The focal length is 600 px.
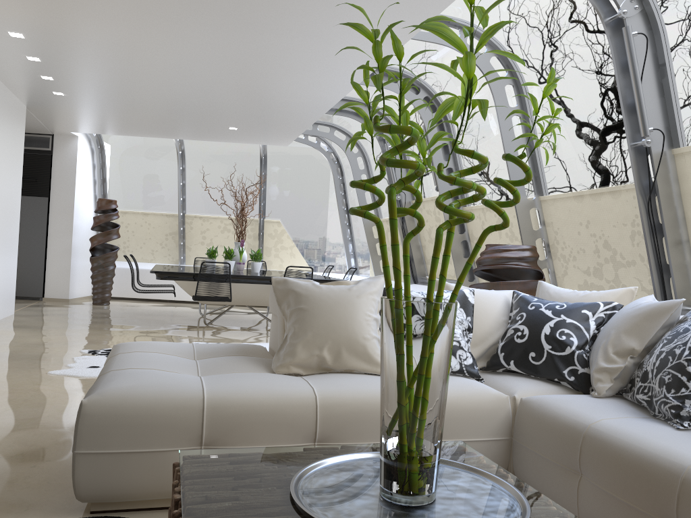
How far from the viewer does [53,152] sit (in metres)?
10.4

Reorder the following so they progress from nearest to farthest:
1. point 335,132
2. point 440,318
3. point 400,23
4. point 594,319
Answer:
point 440,318, point 594,319, point 400,23, point 335,132

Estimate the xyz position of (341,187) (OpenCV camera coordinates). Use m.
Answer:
(-0.07, -1.38, 11.64)

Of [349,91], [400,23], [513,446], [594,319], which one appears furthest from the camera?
[349,91]

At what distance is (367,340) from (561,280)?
339 cm

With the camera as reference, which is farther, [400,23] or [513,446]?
[400,23]

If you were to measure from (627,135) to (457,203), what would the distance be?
3048 mm

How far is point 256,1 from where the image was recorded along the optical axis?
14.5 feet

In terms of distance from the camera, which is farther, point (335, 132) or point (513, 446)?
point (335, 132)

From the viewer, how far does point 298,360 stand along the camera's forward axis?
2849 millimetres

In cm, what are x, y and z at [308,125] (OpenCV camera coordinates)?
(-53, -190, 848)

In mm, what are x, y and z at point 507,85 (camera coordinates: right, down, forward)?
(1575, -1687, 5833)

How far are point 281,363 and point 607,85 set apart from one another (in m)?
3.46

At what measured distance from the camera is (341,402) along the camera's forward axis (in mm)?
2515

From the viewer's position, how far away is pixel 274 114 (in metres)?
7.95

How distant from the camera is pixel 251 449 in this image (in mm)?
1870

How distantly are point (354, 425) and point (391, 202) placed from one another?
4.29 ft

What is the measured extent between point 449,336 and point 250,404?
1.16m

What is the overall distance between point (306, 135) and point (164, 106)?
3197mm

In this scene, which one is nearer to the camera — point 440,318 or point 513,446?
point 440,318

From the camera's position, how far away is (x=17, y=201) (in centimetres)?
820

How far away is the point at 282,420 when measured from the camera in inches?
95.4

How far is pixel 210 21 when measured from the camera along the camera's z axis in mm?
4879
